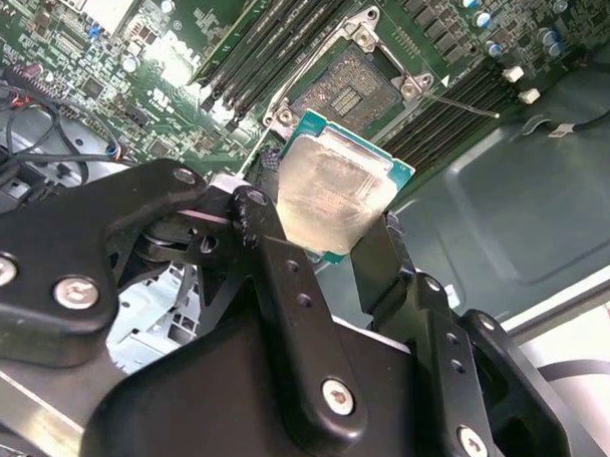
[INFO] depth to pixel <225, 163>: 0.301 m
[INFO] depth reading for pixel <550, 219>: 0.212 m
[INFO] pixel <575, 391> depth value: 0.312 m
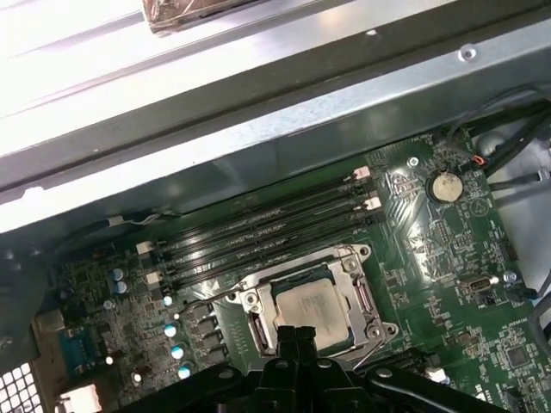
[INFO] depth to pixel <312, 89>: 0.086 m
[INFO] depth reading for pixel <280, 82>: 0.084 m
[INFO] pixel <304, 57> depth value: 0.084 m
